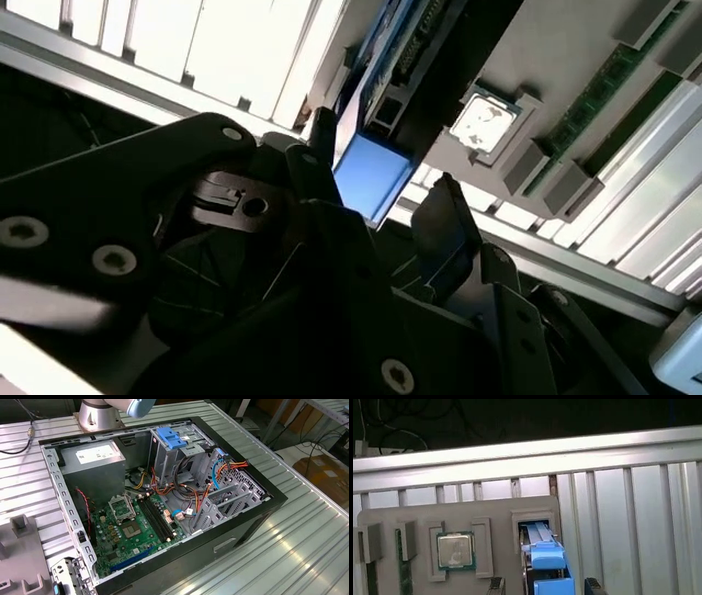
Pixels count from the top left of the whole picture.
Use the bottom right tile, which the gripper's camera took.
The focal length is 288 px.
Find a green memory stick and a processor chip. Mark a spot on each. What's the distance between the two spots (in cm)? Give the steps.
Green memory stick: pixel (406, 591), depth ≈ 27.7 cm
Processor chip: pixel (456, 550), depth ≈ 28.1 cm
Gap in the image plane ≈ 6.2 cm
Depth gap = 28.1 - 27.7 = 0.4 cm
Total distance = √(gap in the image plane² + depth gap²) = √(6.2² + 0.4²) = 6.2 cm
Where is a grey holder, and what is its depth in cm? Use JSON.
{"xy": [387, 591], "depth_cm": 29.1}
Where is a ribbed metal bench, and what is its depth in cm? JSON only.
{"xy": [660, 540], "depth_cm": 30.5}
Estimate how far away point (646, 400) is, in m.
1.15
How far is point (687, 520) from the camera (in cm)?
30.7
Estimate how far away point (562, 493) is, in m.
0.30
